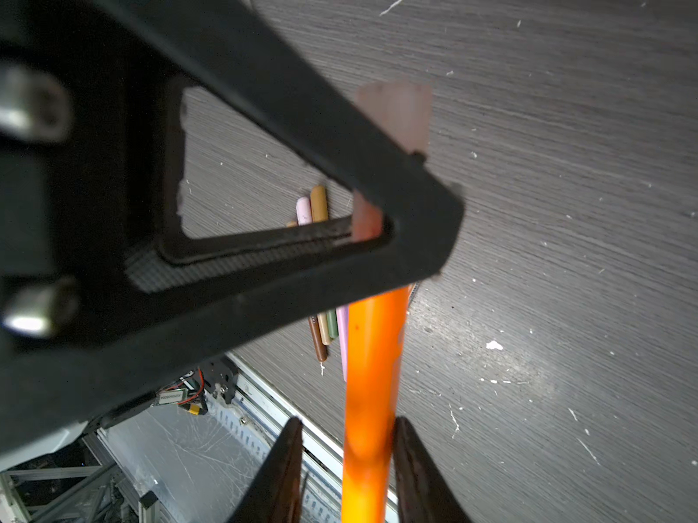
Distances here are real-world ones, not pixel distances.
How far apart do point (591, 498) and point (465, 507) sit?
0.102 meters

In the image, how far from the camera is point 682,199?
0.504 ft

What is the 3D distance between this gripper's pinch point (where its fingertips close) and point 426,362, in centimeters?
17.5

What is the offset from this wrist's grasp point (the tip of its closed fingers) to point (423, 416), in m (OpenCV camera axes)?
(0.066, 0.082, 0.172)

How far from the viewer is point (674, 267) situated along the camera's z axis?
0.160 meters

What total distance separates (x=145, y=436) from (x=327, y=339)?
57.0 cm

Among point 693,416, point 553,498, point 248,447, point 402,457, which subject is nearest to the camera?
point 402,457

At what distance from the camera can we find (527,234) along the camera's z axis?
195 mm

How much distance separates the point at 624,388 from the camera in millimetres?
184

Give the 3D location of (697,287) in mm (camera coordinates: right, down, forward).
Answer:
(193, 14, 157)

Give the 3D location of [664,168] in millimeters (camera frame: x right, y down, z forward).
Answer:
(171, -47, 155)

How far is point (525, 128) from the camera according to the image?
184 millimetres

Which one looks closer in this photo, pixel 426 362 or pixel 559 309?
pixel 559 309

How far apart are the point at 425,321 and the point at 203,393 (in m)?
0.360

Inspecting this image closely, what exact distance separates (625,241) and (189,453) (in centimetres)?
65.8

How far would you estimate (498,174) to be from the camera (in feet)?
0.645

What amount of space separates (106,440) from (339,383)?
31.42 inches

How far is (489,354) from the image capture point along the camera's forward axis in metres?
0.224

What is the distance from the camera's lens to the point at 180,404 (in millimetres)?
407

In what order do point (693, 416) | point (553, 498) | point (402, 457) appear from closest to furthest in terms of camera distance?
point (402, 457)
point (693, 416)
point (553, 498)

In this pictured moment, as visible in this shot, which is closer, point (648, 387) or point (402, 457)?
point (402, 457)

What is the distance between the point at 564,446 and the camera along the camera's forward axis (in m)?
0.209

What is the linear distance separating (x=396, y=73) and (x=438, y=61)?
3.1 centimetres

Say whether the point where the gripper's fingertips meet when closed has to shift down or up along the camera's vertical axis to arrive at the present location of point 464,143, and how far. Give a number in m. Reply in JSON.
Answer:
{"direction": "up", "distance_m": 0.128}

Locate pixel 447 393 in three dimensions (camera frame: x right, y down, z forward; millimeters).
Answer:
(85, 106, 250)

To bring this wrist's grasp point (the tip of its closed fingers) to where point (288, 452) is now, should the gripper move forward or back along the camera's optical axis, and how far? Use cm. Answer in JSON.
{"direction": "back", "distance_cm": 2.2}

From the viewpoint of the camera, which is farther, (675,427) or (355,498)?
(675,427)
